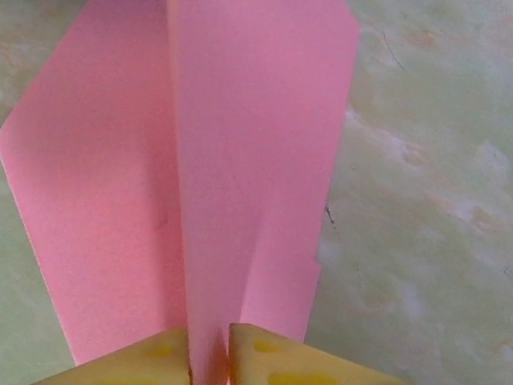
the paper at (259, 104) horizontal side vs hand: right
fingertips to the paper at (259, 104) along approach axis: 0.076 m
